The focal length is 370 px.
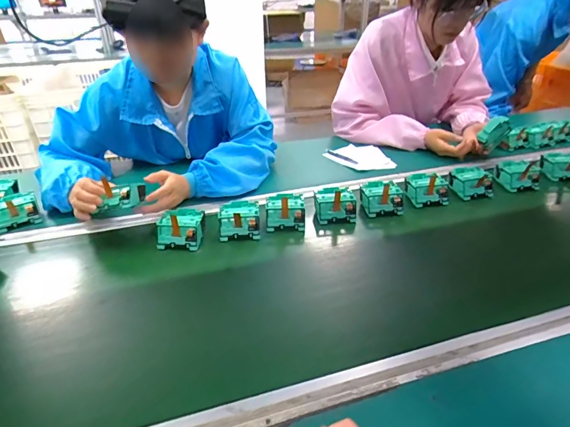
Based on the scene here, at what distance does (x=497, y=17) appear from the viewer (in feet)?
4.39

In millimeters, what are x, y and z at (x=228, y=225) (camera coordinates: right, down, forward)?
(-102, 22, 671)

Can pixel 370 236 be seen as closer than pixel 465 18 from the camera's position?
Yes

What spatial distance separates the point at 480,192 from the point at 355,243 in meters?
0.31

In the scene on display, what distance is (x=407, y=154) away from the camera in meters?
0.99

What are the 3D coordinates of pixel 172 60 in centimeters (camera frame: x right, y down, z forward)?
(-22.6, -30.8, 74.8)

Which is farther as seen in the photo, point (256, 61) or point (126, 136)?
point (256, 61)

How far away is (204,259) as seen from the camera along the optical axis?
2.153 ft

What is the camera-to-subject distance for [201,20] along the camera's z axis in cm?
72.3

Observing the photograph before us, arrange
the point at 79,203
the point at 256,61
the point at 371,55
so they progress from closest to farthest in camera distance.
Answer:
the point at 79,203
the point at 371,55
the point at 256,61

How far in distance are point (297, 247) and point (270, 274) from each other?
6.5cm

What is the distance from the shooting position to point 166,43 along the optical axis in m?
0.72

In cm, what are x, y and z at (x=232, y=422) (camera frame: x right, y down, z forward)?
(-5.5, 21.8, 39.0)

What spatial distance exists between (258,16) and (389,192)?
1.02 m

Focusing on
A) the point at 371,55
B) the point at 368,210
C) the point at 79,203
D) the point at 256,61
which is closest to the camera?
the point at 79,203

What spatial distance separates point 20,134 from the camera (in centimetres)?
138.1

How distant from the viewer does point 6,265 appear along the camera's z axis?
2.078 feet

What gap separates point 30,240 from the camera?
0.69m

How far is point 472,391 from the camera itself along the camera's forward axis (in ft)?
1.34

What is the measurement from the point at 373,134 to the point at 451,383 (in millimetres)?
722

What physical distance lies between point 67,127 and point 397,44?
862 millimetres

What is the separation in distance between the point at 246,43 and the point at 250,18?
0.301 feet

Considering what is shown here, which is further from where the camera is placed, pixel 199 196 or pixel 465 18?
pixel 465 18
